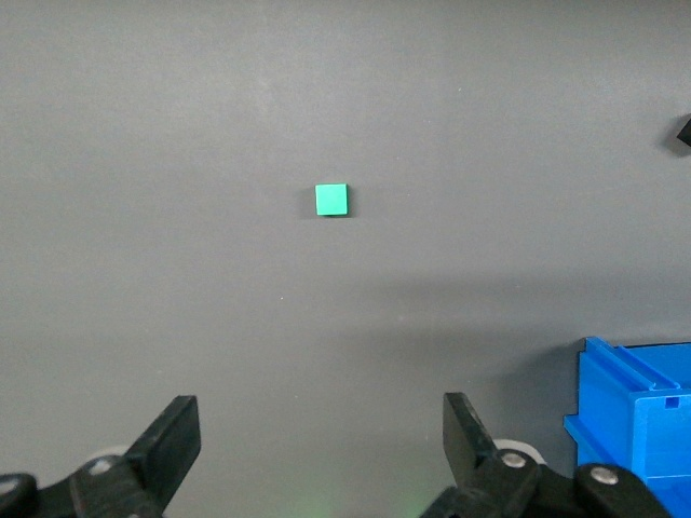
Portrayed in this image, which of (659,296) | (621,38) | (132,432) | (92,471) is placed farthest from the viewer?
(132,432)

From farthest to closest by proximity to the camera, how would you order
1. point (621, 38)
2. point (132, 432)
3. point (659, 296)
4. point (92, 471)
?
point (132, 432), point (659, 296), point (621, 38), point (92, 471)

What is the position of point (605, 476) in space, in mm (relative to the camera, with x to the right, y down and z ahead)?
(59, 49, 95)

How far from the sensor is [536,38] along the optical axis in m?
0.479

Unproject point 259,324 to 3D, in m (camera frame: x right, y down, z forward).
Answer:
(-0.119, 0.081, 0.557)

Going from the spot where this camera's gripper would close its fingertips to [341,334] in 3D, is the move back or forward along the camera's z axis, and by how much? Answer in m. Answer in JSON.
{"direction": "forward", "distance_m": 0.392}

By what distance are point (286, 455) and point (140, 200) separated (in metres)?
0.402

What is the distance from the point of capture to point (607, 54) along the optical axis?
0.481 m

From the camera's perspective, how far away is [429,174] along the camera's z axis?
51.3 cm

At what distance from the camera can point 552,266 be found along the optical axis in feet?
1.745

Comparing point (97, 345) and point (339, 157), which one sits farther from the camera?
point (97, 345)

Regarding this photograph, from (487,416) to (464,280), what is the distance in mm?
198

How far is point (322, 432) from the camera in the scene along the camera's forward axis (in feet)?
1.923

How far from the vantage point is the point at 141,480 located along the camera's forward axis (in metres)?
0.112

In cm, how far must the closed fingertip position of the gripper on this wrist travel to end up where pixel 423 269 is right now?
39.1

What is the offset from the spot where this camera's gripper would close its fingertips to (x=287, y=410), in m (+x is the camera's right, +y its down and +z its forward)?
(-0.075, 0.142, 0.416)

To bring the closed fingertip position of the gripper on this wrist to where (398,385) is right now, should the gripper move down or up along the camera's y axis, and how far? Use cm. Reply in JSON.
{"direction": "down", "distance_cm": 10.4}

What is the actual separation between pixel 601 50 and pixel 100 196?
0.631m

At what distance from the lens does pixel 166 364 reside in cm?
57.1

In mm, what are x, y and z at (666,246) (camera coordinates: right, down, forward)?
(402, -22, 524)

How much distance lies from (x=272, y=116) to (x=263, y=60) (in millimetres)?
63

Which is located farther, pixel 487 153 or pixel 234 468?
pixel 234 468

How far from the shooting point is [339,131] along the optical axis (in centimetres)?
50.5

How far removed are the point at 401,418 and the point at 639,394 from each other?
0.936 feet

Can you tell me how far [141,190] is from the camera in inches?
20.65

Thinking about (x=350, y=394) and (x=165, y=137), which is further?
(x=350, y=394)

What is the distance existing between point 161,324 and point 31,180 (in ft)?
0.793
